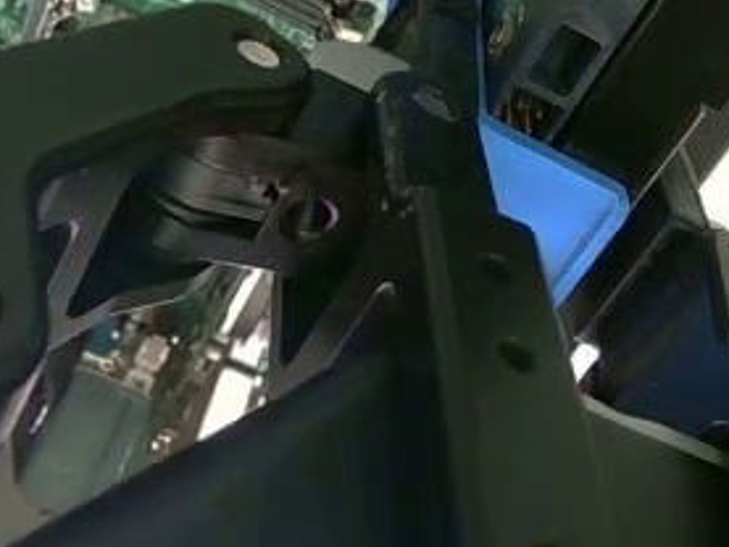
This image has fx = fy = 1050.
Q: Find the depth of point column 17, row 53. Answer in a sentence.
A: The camera is 3.6 inches from point column 17, row 53.
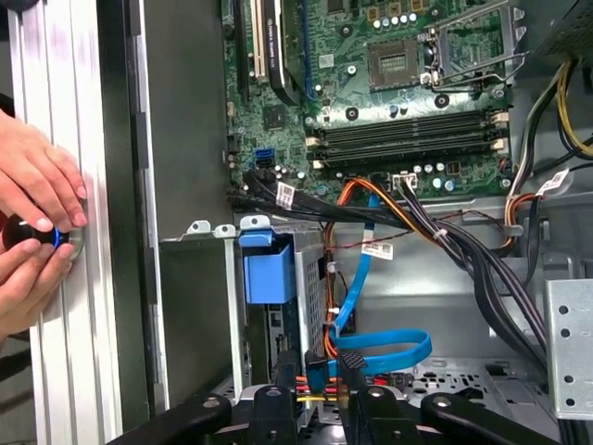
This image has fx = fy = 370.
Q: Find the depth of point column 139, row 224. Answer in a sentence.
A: The camera is 8.0 inches from point column 139, row 224.
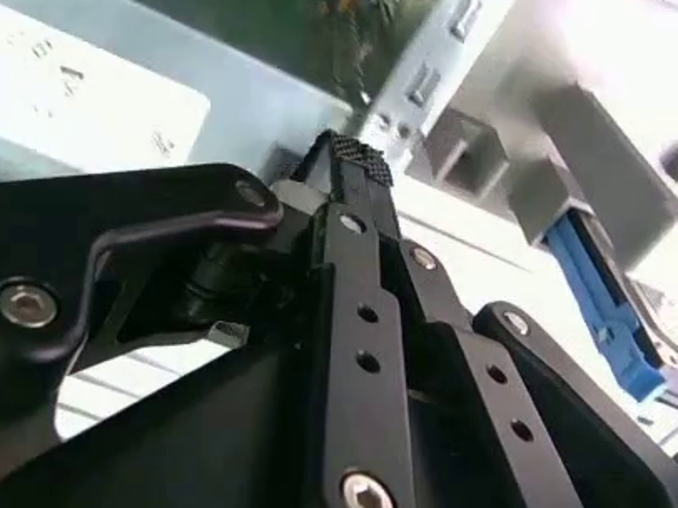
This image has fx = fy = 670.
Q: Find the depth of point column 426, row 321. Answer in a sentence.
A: The camera is 4.2 inches from point column 426, row 321.
